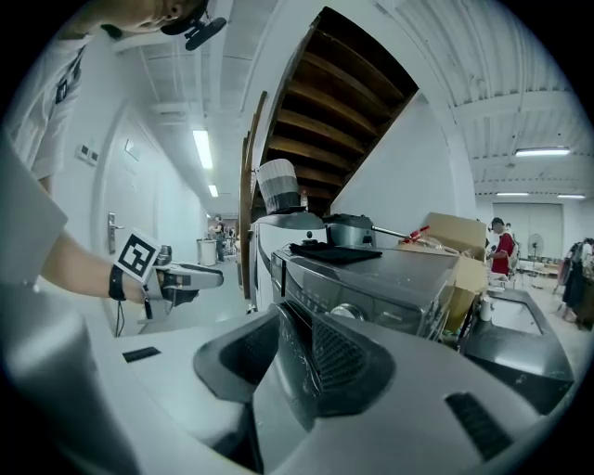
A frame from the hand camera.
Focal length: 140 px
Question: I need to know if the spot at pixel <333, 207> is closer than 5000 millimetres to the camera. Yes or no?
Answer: Yes

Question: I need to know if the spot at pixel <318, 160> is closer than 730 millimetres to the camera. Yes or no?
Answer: No

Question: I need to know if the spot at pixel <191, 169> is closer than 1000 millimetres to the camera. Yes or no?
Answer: No

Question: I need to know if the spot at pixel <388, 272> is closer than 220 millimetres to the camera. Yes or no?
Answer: No

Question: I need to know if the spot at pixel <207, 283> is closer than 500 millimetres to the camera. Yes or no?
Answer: Yes

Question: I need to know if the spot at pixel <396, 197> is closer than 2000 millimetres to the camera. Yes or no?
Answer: Yes

